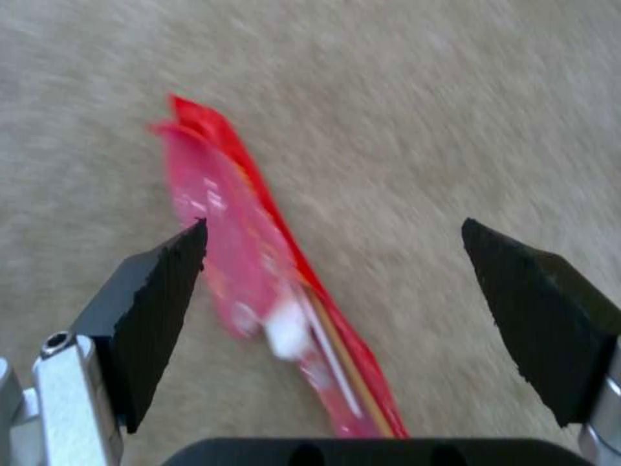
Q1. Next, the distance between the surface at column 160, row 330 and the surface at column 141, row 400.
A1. 1.5 cm

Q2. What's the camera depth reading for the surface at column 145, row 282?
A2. 8.3 cm

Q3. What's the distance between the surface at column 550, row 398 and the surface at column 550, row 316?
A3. 1.6 cm

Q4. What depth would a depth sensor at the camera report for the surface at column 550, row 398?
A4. 8.2 cm

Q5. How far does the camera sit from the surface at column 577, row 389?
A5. 7.4 cm

